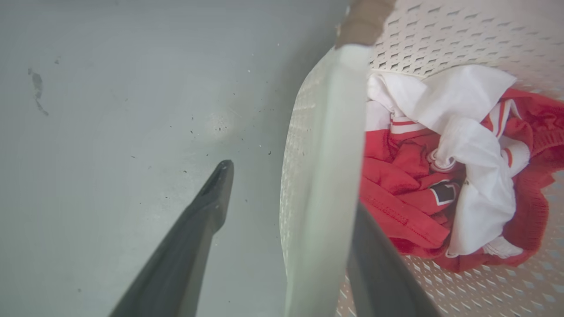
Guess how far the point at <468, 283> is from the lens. 21.2 cm.
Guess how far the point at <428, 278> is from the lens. 21.9 cm.
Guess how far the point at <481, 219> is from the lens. 19.1 cm.
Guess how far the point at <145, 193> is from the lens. 23.2 cm.
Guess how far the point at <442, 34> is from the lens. 14.5 cm.
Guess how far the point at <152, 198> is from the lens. 23.3 cm.
